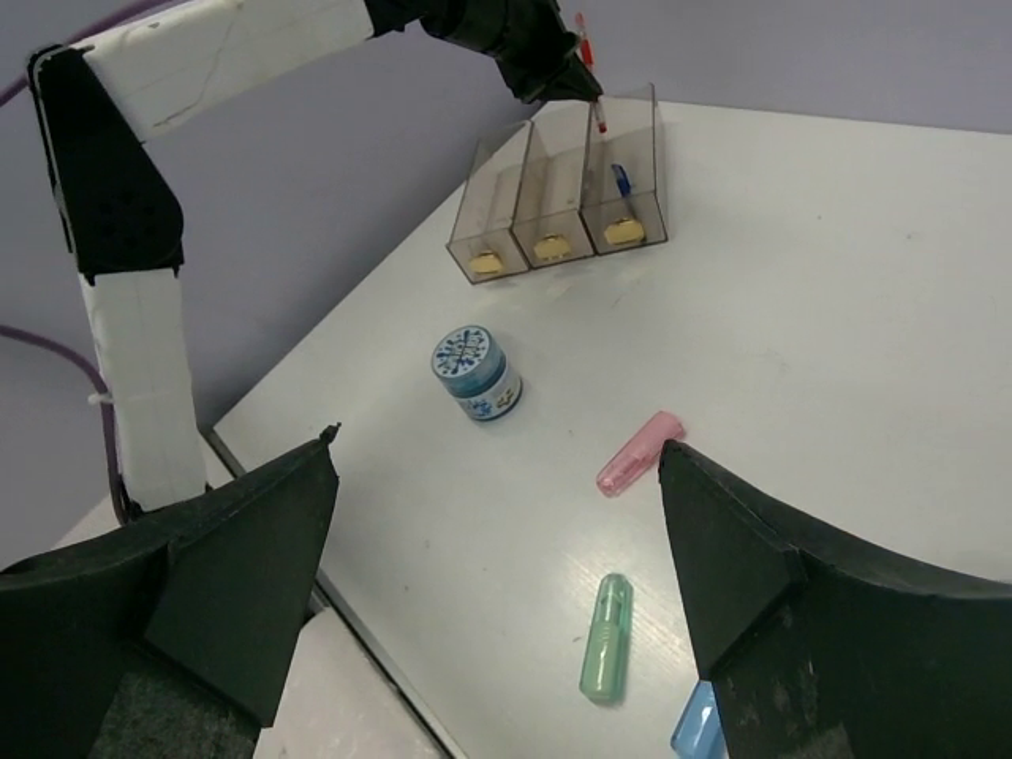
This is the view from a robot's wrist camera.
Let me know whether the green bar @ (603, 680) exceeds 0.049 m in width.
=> No.
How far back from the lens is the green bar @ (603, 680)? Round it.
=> Close to 16 in.
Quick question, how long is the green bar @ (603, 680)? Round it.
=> I'd put the green bar @ (603, 680) at 3 in.
